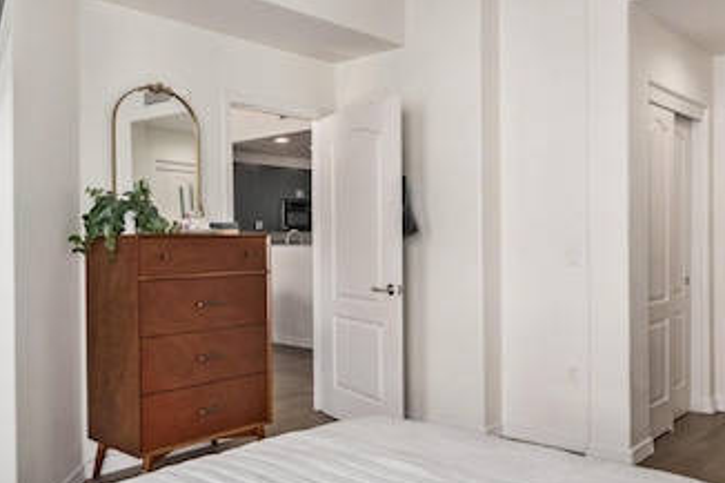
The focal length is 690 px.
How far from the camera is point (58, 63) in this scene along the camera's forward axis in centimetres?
291

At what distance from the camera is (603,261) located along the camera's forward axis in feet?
12.6

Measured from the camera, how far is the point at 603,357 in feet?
12.6

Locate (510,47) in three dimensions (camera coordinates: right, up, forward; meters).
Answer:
(0.84, 1.14, 4.28)

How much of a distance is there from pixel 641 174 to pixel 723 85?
1.61m

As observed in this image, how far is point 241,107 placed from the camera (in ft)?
13.3

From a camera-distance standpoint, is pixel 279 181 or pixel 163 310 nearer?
pixel 163 310

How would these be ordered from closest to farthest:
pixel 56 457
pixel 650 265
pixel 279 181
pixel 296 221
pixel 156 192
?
pixel 56 457 → pixel 156 192 → pixel 650 265 → pixel 279 181 → pixel 296 221

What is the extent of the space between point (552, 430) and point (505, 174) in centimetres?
149

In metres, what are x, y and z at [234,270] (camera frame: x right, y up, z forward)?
(-0.62, -0.14, 3.26)

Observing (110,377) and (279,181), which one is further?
(279,181)

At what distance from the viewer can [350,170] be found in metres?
4.35

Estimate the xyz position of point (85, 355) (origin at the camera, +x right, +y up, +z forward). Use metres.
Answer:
(-1.36, -0.56, 3.22)

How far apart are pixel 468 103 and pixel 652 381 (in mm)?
1895

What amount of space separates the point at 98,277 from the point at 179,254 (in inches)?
16.9

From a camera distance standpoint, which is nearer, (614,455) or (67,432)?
(67,432)

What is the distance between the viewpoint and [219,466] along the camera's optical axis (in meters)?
1.67

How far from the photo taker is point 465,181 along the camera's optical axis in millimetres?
4182

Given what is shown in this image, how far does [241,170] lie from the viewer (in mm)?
4374

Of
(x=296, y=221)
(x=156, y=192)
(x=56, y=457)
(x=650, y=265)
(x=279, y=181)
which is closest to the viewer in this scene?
(x=56, y=457)

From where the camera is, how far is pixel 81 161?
3195 millimetres

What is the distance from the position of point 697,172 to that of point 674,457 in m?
1.97

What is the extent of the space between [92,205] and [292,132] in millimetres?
1876
